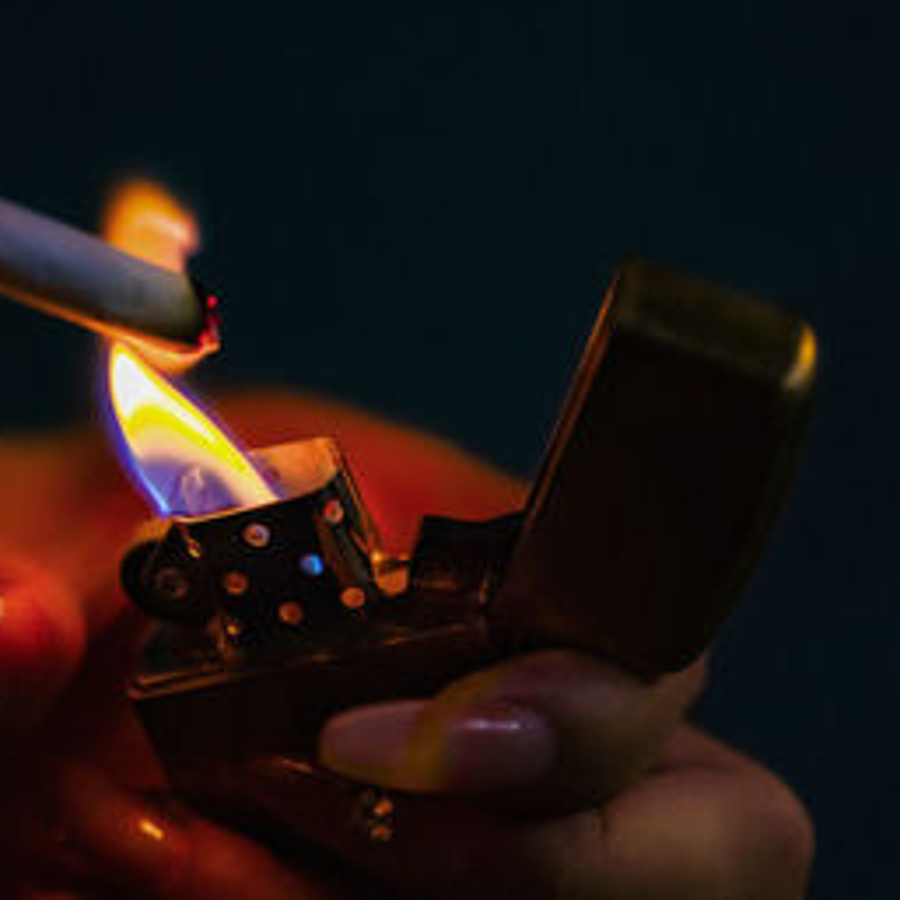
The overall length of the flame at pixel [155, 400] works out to 0.04 metres.
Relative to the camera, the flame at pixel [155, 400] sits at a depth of 0.17 metres.
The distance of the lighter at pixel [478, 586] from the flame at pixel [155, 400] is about 0.04 metres.
